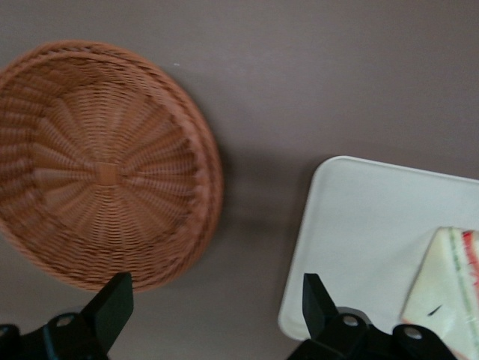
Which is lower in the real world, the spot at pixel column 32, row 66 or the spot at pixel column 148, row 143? The spot at pixel column 148, row 143
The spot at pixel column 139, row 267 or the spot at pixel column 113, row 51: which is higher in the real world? The spot at pixel column 113, row 51
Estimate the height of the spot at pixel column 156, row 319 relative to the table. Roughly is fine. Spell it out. Zero centimetres
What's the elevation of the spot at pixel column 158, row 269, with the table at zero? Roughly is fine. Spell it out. Four centimetres
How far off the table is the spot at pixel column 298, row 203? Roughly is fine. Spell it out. Zero centimetres
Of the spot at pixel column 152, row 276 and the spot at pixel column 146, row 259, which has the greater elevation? The spot at pixel column 152, row 276
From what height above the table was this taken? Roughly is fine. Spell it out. Thirty-six centimetres
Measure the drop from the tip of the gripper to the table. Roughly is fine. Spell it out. Twenty-one centimetres
